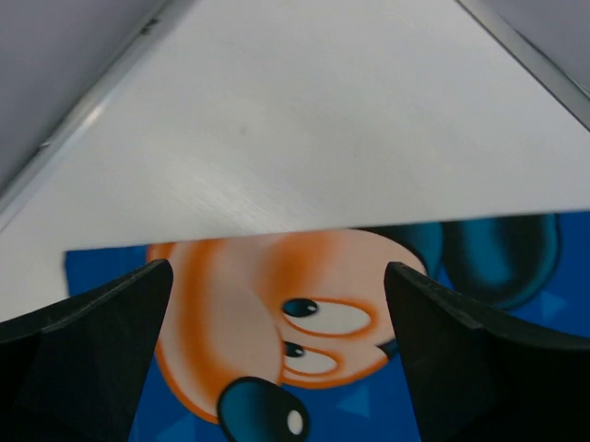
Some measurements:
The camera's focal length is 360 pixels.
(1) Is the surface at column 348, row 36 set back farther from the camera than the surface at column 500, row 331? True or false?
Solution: True.
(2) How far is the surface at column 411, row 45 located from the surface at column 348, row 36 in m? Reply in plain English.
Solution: I'd say 0.066 metres.
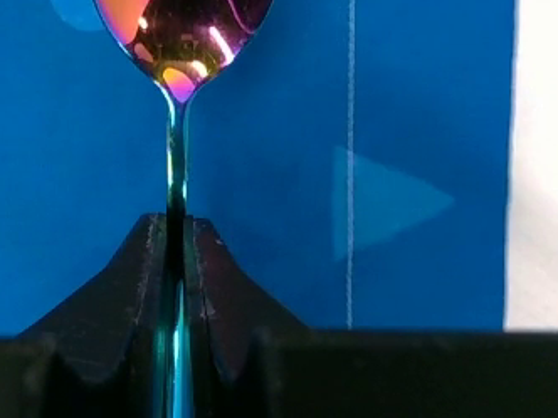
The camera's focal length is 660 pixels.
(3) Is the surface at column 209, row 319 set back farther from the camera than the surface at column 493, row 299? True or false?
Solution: False.
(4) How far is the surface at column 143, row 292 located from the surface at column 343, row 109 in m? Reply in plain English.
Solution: I'd say 0.100 metres.
